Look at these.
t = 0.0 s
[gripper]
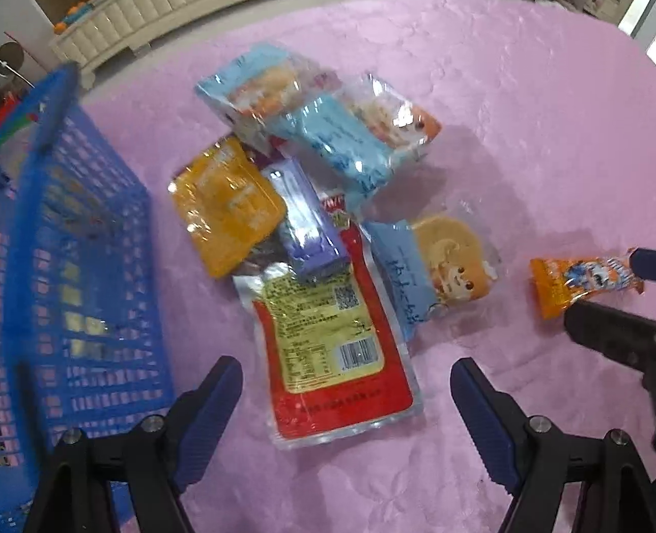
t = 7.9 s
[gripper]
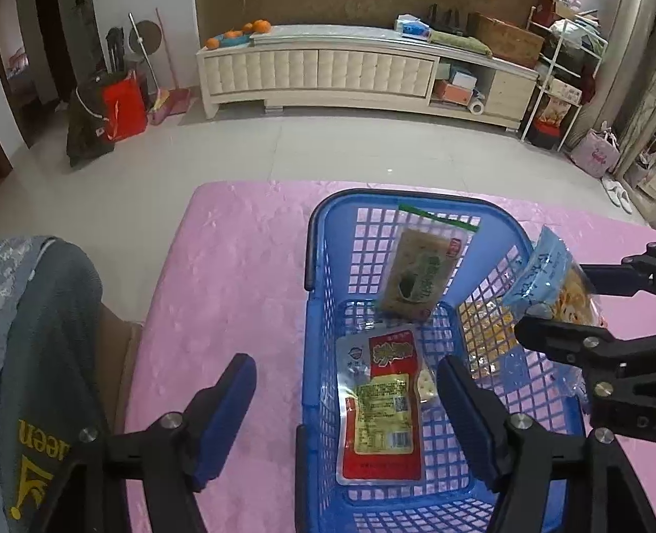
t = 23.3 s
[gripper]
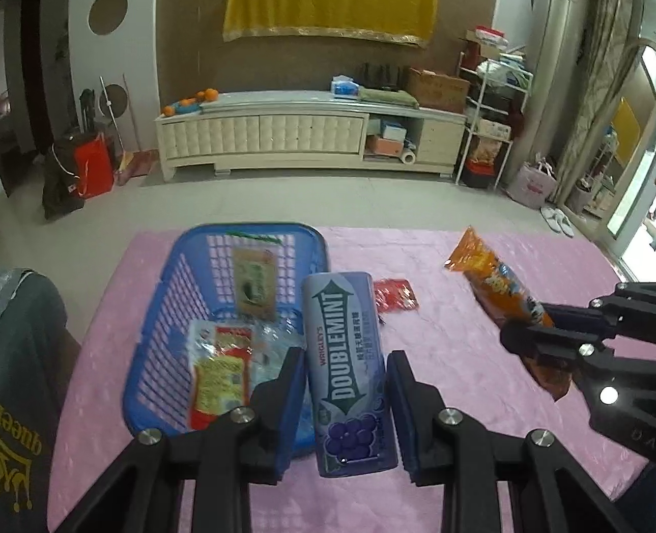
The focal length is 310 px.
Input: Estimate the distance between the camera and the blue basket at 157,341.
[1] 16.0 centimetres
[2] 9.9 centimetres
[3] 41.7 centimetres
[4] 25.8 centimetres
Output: [4]
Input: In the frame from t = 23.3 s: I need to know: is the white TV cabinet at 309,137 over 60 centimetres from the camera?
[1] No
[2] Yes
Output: [2]
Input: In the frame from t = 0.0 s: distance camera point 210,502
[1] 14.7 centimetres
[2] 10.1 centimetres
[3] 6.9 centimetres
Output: [1]
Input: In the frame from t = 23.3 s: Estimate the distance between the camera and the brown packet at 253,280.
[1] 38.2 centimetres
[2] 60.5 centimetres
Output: [1]
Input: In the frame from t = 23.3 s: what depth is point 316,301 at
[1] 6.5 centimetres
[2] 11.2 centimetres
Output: [2]
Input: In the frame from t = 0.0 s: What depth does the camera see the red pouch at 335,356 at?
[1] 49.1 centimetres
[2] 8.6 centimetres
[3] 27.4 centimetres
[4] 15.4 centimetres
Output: [4]
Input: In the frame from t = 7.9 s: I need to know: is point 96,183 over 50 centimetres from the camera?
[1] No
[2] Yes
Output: [2]
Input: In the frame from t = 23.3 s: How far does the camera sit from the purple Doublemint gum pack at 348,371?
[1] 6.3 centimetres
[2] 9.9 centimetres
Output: [2]
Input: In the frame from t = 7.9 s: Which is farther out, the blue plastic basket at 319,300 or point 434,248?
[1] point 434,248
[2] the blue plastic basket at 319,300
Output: [1]
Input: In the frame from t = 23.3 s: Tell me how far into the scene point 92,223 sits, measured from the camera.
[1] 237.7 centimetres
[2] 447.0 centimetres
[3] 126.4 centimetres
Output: [3]
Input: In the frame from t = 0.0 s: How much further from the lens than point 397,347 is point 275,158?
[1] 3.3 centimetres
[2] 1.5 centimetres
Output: [1]
